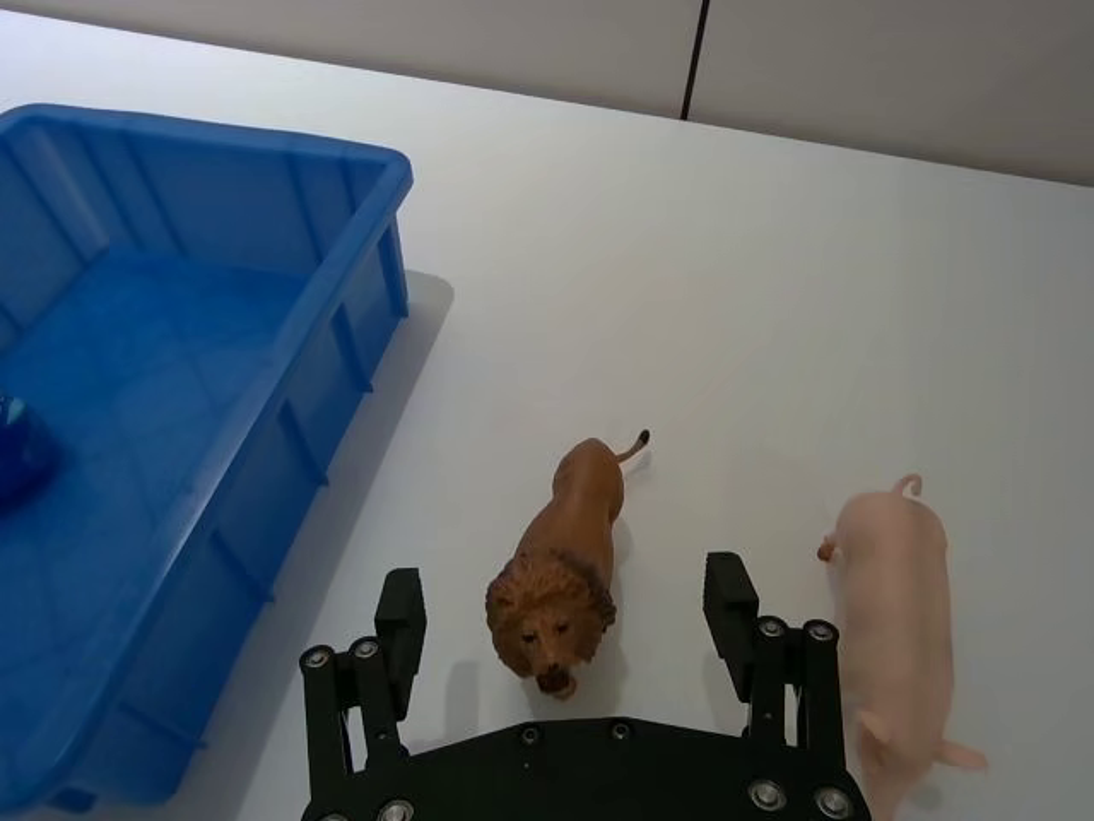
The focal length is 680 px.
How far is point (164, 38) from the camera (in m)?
0.488
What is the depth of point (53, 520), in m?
0.241
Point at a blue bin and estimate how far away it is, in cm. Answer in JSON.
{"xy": [202, 283], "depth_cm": 32.0}
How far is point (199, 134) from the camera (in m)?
0.278
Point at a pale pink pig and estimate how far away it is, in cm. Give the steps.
Pixel: (886, 546)
Endpoints: (872, 494), (923, 773)
Apparent span = √((923 − 872)² + (773 − 494)²) = 284 px
Actual span ≈ 7.8 cm
Depth = focal length × actual span ÷ apparent span = 680 × 7.8 ÷ 284 = 18.7 cm
